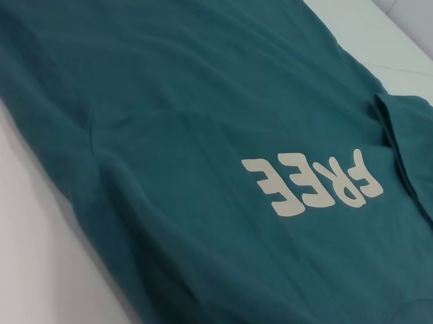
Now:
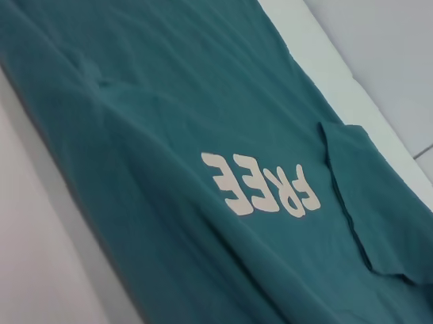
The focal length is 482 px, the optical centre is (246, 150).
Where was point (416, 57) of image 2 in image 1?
out of view
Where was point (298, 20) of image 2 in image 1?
[375, 30]
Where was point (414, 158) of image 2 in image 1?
out of view
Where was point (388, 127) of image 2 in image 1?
out of view
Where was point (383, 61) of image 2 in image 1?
out of view
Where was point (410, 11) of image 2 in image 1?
out of view
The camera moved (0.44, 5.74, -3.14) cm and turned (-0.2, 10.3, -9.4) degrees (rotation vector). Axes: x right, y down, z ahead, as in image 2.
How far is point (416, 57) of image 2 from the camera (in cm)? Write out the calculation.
Match in image 1: out of view, so can't triangulate
Depth by eye ≈ 90.8 cm
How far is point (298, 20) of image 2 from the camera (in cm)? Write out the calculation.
Match in image 1: (375, 30)
Lens distortion: small
With the camera's turn undone = (375, 30) rotated by (0.2, -10.3, 9.4) degrees = (303, 47)
Disparity in y = 47 − 20 = 27 px
Pixels from centre = 47 − 150 = -103 px
Depth = (focal length × move down − pixels from centre × move ahead) / disparity = (482 × 5.74 − (-103) × (-3.14)) / 27 = (2766.68 − 323.42) / 27 = 2443.26 / 27 = 90.5 cm
